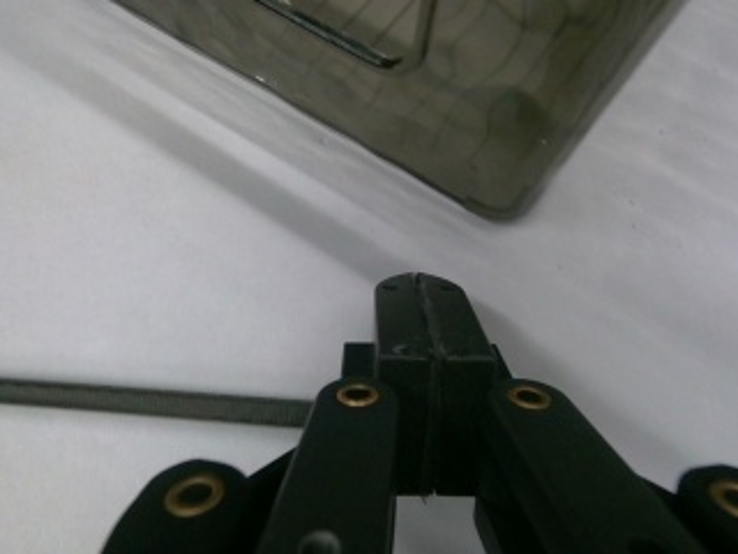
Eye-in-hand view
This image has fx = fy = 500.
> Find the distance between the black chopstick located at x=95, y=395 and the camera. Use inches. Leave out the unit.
4.1
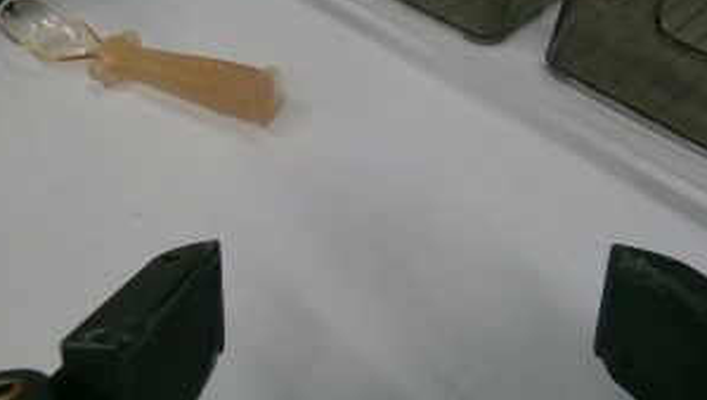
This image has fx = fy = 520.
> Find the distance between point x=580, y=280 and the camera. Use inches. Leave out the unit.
5.8
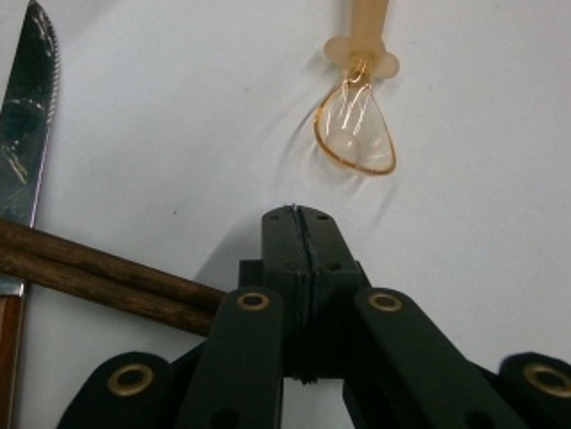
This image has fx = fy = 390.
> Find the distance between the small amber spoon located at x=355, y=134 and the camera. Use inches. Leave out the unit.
5.3
